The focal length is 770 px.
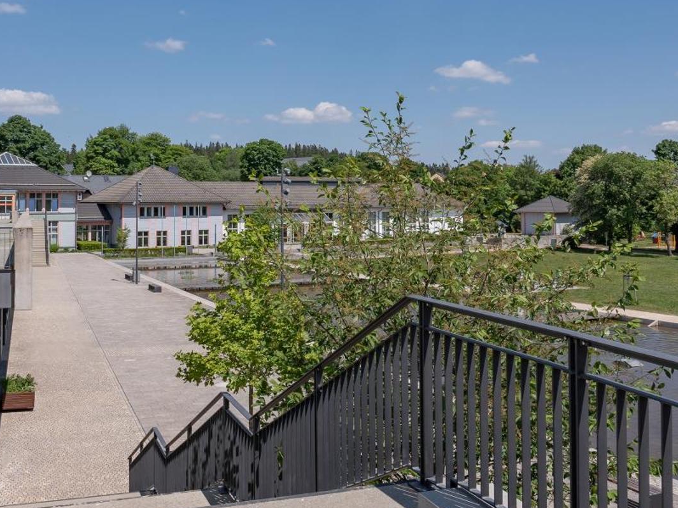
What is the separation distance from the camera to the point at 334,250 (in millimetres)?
7593

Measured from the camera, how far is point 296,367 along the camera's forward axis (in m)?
7.90

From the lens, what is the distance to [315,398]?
19.0 ft

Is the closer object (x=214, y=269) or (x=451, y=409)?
(x=451, y=409)

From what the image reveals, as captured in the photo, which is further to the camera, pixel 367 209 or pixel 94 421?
pixel 94 421

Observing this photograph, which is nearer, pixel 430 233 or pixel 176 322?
pixel 430 233

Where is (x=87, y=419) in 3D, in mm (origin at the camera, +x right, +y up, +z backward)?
(-5033, -3324, -15314)

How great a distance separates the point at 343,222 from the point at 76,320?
22332mm

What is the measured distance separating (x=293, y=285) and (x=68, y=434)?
8.25 metres

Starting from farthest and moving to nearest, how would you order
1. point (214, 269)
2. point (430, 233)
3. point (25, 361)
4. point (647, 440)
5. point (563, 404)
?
point (214, 269), point (25, 361), point (430, 233), point (563, 404), point (647, 440)

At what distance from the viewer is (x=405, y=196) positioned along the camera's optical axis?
24.9ft

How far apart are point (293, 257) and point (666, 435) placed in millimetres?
6221

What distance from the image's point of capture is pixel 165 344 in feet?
75.4

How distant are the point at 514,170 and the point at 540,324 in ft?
14.8

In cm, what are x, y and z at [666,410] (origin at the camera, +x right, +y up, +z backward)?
(113, -54, -271)

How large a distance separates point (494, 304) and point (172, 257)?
57972 mm

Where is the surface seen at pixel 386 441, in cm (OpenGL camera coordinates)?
(28, -111, -458)

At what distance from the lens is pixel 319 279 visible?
25.1 feet

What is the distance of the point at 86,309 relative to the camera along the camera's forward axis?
99.7ft

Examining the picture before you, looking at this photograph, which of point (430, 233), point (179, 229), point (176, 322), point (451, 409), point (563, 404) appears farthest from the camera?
point (179, 229)

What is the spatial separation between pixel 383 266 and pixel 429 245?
580mm

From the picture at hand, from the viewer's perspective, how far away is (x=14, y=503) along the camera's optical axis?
1086 centimetres

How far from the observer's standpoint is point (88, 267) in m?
50.9
